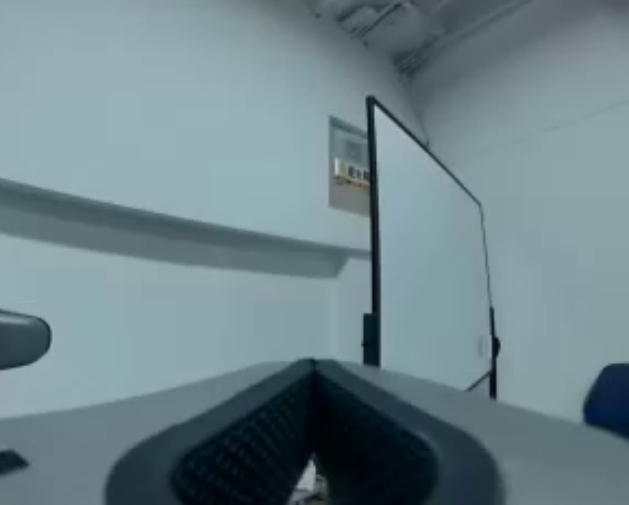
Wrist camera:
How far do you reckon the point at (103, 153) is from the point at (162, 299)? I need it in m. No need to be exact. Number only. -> 0.6
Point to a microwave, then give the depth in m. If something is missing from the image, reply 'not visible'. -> not visible
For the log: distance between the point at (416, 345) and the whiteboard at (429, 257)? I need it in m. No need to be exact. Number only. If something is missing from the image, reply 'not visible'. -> 0.3
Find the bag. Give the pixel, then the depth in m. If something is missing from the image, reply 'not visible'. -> not visible
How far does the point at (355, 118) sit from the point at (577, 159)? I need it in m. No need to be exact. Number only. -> 1.4
